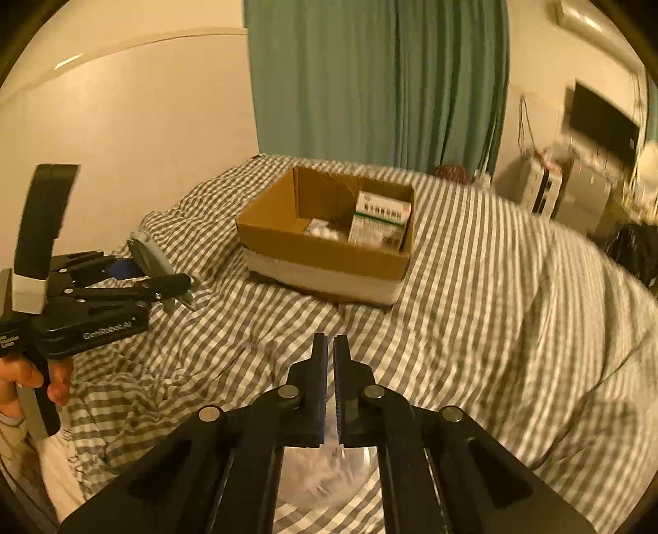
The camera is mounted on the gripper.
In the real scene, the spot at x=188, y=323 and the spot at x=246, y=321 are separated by 10cm, point to point.
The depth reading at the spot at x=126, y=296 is 12cm.
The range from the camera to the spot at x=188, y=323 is 34cm.
